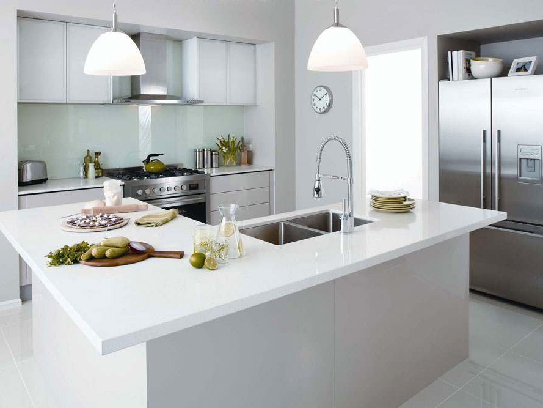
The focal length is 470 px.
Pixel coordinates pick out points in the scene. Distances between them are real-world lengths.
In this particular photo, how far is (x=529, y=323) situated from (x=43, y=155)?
4.41 metres

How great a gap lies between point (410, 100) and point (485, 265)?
213 centimetres

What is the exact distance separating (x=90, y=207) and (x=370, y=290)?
5.46ft

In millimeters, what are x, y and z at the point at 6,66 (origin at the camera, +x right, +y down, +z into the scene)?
(-2063, -1070, 3706)

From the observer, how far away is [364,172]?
5137 millimetres

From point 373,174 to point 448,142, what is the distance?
1400 mm

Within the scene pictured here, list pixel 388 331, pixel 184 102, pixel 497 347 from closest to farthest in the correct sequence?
pixel 388 331 → pixel 497 347 → pixel 184 102

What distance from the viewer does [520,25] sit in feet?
12.1

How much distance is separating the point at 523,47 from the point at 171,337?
4.11 meters

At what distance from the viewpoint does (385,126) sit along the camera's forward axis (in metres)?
5.44

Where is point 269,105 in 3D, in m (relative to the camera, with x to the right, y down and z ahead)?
(-0.03, -1.15, 5.53)

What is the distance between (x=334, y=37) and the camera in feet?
7.20

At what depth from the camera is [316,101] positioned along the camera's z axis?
17.7ft

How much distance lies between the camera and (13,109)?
3763mm

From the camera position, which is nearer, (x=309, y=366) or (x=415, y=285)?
(x=309, y=366)

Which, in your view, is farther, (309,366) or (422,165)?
(422,165)

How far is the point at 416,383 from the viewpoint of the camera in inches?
104

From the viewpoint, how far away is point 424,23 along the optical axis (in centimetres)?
424

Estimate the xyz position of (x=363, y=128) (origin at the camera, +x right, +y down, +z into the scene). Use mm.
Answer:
(979, -797, 5024)

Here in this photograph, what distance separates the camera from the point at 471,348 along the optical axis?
313cm

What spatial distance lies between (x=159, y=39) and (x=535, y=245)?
390 centimetres

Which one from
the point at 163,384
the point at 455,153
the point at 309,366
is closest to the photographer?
the point at 163,384

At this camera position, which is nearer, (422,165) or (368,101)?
(422,165)
